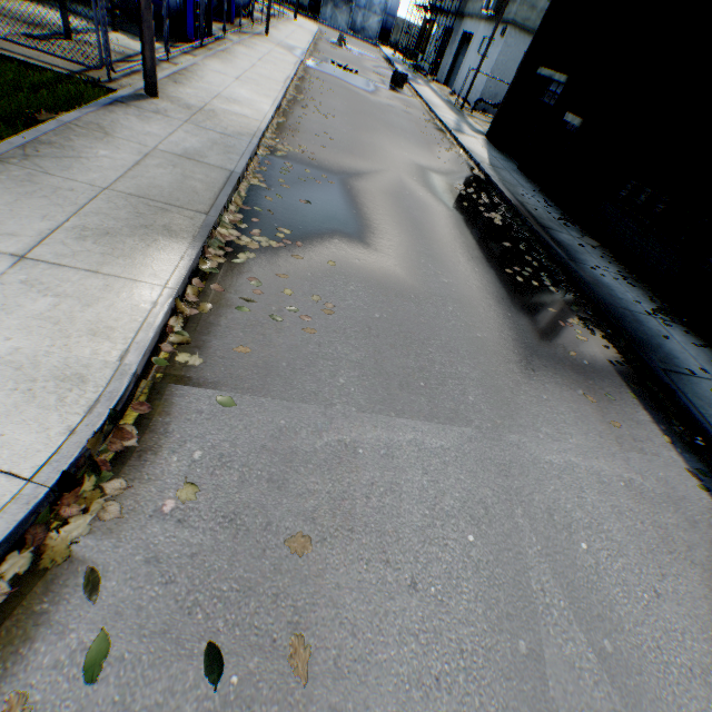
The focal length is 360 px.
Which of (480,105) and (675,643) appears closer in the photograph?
(675,643)

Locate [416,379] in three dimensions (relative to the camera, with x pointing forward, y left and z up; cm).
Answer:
(445, -76, -30)

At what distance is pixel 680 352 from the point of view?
6.99m

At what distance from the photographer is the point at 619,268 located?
966cm

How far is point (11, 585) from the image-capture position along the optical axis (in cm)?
212

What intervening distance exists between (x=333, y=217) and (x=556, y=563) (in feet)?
20.9

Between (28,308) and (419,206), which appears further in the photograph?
(419,206)

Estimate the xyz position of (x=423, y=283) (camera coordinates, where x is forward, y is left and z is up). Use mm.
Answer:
(6242, -1180, 1278)

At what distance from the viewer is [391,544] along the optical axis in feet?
9.71

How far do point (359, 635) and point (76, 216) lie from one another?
17.6 ft

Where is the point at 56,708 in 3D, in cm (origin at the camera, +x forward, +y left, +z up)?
(187, 157, -185)

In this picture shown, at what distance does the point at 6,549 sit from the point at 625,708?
174 inches

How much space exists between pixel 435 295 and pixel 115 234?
4654mm

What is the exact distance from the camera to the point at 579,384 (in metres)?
5.48

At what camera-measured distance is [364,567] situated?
278 centimetres

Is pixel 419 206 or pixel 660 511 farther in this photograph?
pixel 419 206

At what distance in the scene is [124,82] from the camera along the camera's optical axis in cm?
816

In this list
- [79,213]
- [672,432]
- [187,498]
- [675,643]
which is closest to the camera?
[187,498]

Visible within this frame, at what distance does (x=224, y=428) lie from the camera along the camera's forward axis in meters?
3.23

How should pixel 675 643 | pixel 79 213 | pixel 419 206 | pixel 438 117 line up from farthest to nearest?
pixel 438 117, pixel 419 206, pixel 79 213, pixel 675 643

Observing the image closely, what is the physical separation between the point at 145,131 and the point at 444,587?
8535 mm

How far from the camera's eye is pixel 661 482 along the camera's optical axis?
4492mm

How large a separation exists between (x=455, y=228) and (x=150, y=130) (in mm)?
6684
